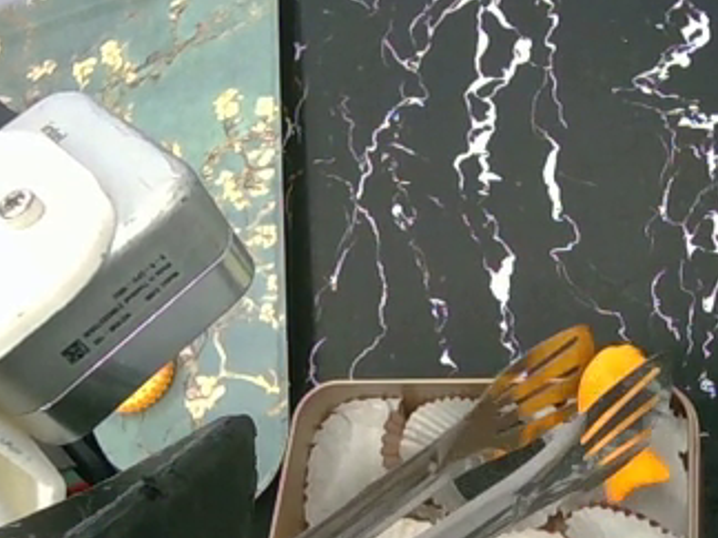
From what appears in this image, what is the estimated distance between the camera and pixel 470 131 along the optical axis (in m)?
0.526

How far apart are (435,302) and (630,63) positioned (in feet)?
0.611

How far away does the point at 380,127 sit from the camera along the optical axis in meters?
0.555

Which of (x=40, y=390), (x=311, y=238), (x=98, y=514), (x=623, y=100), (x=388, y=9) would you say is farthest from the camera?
(x=388, y=9)

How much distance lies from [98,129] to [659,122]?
0.404 metres

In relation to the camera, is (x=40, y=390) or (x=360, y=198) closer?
(x=40, y=390)

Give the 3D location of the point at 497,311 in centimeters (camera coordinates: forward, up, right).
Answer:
(46.0, -2.2, 7.4)

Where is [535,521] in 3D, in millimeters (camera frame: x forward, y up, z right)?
(375, -113, 78)

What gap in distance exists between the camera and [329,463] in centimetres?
42.3

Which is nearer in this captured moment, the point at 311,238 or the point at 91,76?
the point at 311,238

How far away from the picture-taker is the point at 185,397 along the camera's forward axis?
0.502 metres

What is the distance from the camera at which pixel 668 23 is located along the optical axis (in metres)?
0.509

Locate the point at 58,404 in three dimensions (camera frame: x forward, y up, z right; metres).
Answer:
(0.134, -0.020, -0.043)

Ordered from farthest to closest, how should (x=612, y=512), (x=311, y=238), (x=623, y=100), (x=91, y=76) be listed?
1. (x=91, y=76)
2. (x=311, y=238)
3. (x=623, y=100)
4. (x=612, y=512)

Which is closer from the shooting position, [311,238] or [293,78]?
[311,238]

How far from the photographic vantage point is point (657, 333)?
0.418 metres

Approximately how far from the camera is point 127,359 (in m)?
0.138

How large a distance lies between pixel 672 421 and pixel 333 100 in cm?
31.9

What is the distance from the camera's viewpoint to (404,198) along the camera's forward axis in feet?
1.707

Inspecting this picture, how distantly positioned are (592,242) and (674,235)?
0.044 metres

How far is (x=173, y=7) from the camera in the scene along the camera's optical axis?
678 millimetres

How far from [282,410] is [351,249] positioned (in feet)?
0.342

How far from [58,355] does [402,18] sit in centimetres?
50.4
